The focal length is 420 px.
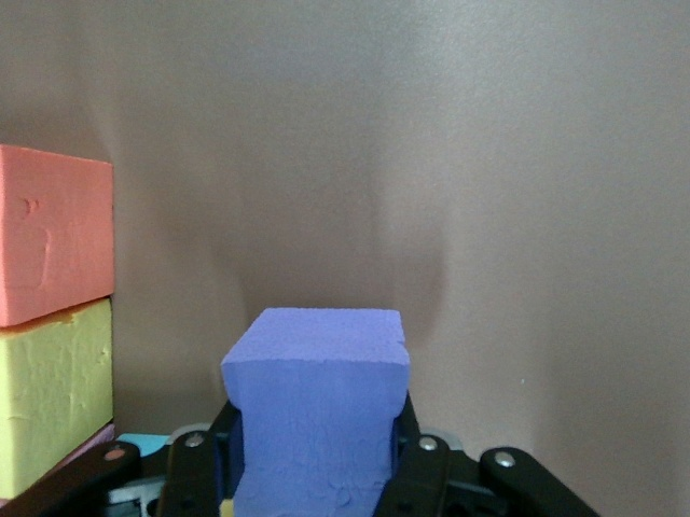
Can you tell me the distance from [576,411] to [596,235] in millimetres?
82

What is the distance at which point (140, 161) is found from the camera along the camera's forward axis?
0.619 feet

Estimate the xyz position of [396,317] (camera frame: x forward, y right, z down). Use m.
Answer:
(0.165, 0.019, 0.021)

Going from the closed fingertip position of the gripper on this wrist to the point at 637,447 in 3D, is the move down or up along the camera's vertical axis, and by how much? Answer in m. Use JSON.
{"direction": "down", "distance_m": 0.024}

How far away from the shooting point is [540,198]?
0.18m

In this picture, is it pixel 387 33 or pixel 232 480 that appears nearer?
pixel 232 480

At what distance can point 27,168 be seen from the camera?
14.4 cm

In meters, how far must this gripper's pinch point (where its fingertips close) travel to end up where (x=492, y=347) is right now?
0.08

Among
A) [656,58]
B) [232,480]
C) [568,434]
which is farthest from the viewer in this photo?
[568,434]

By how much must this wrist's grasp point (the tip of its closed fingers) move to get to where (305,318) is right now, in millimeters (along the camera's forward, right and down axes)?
(0, -6, -41)

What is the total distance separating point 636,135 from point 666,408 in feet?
0.41

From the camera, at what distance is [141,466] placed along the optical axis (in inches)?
4.32

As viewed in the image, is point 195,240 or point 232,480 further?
point 195,240

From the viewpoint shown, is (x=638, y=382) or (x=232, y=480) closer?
(x=232, y=480)

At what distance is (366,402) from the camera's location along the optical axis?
0.428ft

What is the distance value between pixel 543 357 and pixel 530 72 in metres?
0.12

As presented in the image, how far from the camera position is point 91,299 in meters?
0.18

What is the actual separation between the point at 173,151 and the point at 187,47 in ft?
0.15

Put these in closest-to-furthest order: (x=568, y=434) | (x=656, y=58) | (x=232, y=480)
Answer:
(x=232, y=480) < (x=656, y=58) < (x=568, y=434)

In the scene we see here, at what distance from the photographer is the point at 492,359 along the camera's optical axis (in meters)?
0.19

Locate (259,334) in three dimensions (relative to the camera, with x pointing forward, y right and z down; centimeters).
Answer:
(14.8, -3.2, 2.5)

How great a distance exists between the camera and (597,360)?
18.9 cm

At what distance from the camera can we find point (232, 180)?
0.19 metres

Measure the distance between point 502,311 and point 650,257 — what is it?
67mm

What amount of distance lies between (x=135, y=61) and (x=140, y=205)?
6.3cm

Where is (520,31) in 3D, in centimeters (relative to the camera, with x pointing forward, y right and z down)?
(17.2, 7.1, -9.6)

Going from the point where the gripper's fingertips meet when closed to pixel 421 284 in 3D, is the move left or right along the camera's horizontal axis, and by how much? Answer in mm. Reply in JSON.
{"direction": "right", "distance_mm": 43}
